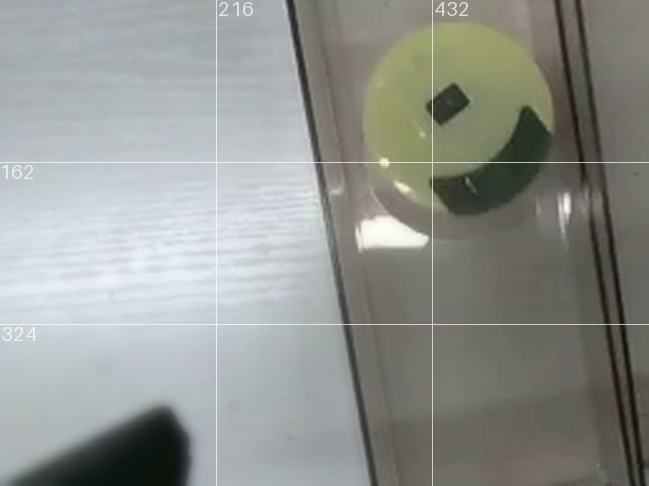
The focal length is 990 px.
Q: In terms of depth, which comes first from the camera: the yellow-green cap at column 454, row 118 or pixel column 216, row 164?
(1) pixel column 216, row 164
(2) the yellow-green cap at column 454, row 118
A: (2) the yellow-green cap at column 454, row 118
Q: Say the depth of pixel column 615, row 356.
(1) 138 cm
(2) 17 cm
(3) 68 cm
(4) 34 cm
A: (4) 34 cm
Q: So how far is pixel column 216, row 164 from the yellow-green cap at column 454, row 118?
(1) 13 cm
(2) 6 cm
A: (1) 13 cm
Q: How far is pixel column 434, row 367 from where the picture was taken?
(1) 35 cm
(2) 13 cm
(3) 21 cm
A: (1) 35 cm
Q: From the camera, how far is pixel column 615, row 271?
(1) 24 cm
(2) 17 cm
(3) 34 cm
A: (3) 34 cm
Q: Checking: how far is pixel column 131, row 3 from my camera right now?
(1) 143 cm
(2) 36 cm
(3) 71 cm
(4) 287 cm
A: (2) 36 cm
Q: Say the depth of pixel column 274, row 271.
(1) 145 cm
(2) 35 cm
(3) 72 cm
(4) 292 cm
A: (2) 35 cm
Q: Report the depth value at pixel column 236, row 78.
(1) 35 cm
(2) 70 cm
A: (1) 35 cm
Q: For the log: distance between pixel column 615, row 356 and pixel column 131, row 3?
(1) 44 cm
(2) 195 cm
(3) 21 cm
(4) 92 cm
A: (3) 21 cm
